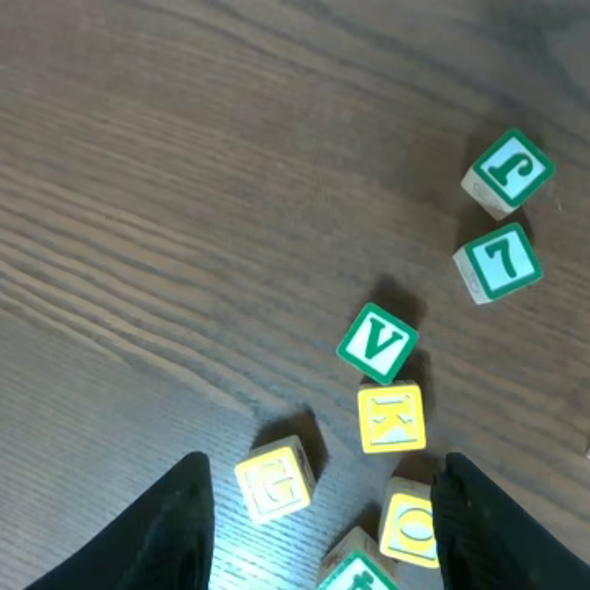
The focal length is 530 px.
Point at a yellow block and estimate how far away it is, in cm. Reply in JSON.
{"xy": [389, 403], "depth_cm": 25.5}
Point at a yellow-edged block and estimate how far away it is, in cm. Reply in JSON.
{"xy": [276, 477], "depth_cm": 25.7}
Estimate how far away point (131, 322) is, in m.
0.300
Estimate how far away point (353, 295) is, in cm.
29.0
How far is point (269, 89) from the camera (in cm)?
30.2
